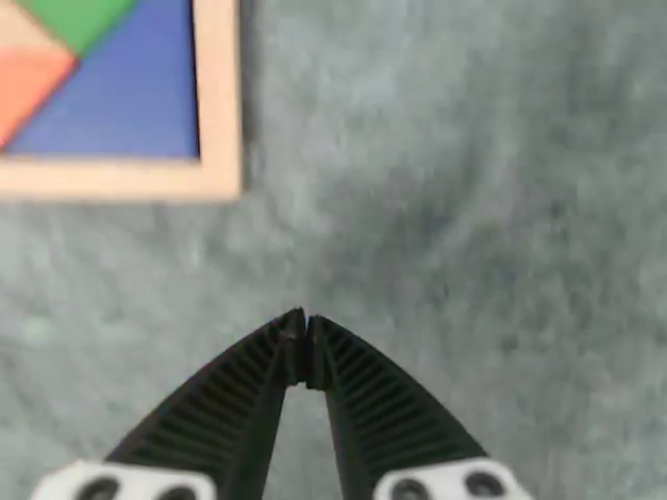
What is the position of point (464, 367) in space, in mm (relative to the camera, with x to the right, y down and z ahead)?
(41, 37, 144)

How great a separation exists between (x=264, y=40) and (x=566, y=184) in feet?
0.297

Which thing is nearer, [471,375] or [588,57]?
[588,57]

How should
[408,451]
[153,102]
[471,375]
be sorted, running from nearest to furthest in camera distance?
[408,451] → [153,102] → [471,375]

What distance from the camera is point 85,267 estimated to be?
13.4cm

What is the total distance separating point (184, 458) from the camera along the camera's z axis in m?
0.078

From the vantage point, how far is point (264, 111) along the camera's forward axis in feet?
0.418

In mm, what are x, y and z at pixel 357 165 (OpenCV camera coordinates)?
(8, -22, 130)

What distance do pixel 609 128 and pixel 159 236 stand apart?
0.415 ft

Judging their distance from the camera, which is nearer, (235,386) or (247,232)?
(235,386)

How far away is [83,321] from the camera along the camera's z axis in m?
0.137

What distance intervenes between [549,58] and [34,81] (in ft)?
0.430

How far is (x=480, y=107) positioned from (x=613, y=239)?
5.4 cm

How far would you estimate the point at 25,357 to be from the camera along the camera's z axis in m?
0.138

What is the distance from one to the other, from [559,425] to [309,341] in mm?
88

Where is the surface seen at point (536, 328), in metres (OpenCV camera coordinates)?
(0.061, 0.024, 0.140)

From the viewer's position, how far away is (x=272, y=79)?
0.411 feet

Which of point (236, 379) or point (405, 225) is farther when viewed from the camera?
point (405, 225)

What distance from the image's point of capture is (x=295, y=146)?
5.09 inches

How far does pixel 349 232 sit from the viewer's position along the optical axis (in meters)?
0.134

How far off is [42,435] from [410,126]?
0.143 meters

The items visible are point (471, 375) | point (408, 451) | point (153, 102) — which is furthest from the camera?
point (471, 375)

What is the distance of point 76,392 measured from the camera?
14.1cm
